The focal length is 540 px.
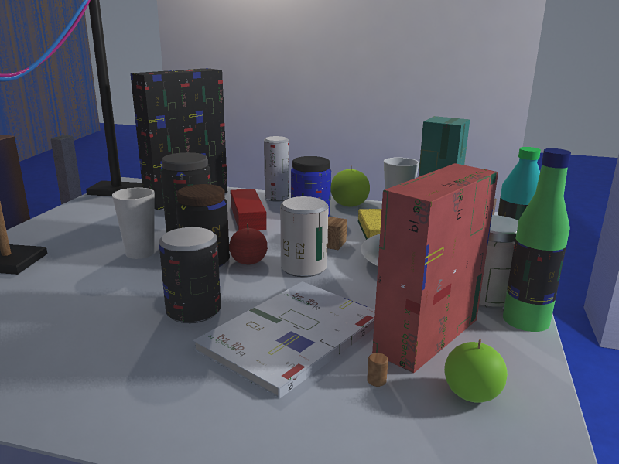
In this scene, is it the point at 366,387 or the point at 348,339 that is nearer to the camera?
the point at 366,387

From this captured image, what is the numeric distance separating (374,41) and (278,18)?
252mm

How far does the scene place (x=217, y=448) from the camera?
50.5cm

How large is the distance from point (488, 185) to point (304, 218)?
0.274m

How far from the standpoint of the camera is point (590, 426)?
166.5 cm

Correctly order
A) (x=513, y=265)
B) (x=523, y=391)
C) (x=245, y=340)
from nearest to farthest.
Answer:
1. (x=523, y=391)
2. (x=245, y=340)
3. (x=513, y=265)

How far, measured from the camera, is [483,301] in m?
0.750

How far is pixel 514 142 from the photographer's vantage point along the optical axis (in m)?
1.329

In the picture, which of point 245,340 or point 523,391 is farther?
point 245,340

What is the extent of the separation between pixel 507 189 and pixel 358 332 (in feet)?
1.127

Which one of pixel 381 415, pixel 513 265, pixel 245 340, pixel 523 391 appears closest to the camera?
pixel 381 415

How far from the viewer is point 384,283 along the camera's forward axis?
608 mm

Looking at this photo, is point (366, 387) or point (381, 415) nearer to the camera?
point (381, 415)

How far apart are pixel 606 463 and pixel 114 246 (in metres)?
1.456

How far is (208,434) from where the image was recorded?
52.3cm

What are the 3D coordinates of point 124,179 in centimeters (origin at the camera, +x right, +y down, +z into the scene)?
(-45.4, -13.0, 132.6)

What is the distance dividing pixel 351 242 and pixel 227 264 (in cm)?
23.2

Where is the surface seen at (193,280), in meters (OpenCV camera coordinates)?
(-0.147, 0.061, 0.683)

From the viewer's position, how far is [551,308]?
0.696 m

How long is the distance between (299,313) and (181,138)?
560mm

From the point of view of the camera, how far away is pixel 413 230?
56.2 centimetres

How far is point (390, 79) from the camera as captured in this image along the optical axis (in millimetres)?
1351

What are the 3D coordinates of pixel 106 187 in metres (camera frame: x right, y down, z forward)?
(-0.454, -0.099, 1.209)
